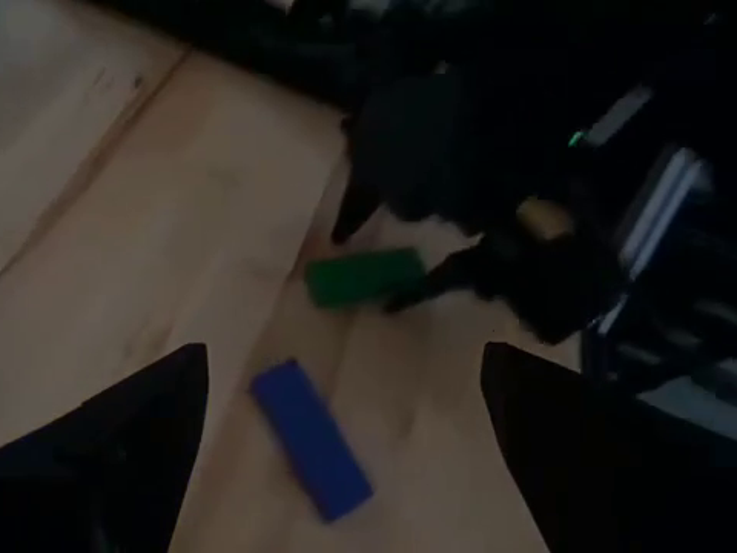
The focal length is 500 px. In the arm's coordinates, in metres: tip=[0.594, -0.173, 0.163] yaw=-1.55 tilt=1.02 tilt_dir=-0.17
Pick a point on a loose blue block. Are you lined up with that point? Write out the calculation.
Loose blue block: at (313, 438)
Going straight down, the gripper lands at: (229, 512)
Error right in the picture ≈ 0.036 m
Error up in the picture ≈ 0.033 m
Picture right, in the arm's axes = (cos(yaw), sin(yaw)) = (cos(-1.55), sin(-1.55)) = (0.021, -1.000)
Picture up, in the arm's axes = (-sin(yaw), cos(yaw)) = (1.000, 0.021)
Move = error right × picture right + error up × picture up = 0.036 × (0.021, -1.000) + 0.033 × (1.000, 0.021) = (0.034, -0.035) m
Target = tip + move = (0.594, -0.173) + (0.034, -0.035) = (0.628, -0.208) m
Length of the move = √(0.034² + (-0.035)²) = 0.049 m
Lined up (within 0.02 m)? 0.049 ≥ 0.02, so no
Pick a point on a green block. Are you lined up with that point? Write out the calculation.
Green block: at (363, 277)
Going straight down, the gripper lands at: (229, 512)
Error right in the picture ≈ 0.069 m
Error up in the picture ≈ 0.139 m
Picture right, in the arm's axes = (cos(yaw), sin(yaw)) = (cos(-1.55), sin(-1.55)) = (0.021, -1.000)
Picture up, in the arm's axes = (-sin(yaw), cos(yaw)) = (1.000, 0.021)
Move = error right × picture right + error up × picture up = 0.069 × (0.021, -1.000) + 0.139 × (1.000, 0.021) = (0.140, -0.066) m
Target = tip + move = (0.594, -0.173) + (0.140, -0.066) = (0.734, -0.239) m
Length of the move = √(0.140² + (-0.066)²) = 0.155 m
Lined up (within 0.02 m)? 0.155 ≥ 0.02, so no
